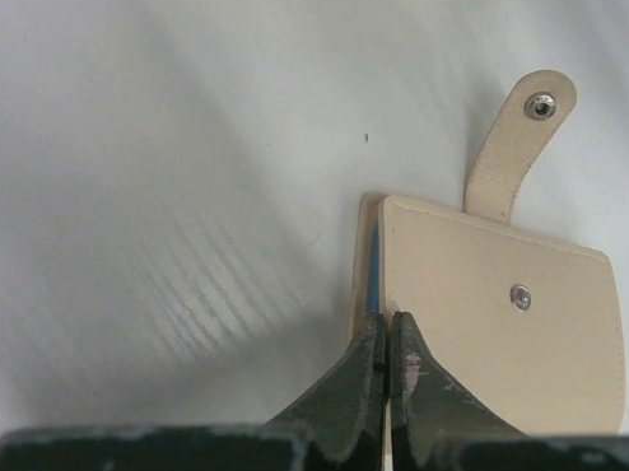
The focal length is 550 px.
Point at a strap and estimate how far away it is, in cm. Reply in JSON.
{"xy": [525, 127], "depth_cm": 18.6}
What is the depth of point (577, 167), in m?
0.231
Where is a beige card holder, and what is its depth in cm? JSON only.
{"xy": [506, 290], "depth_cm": 17.8}
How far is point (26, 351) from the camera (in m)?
0.121
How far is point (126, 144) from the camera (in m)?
0.138
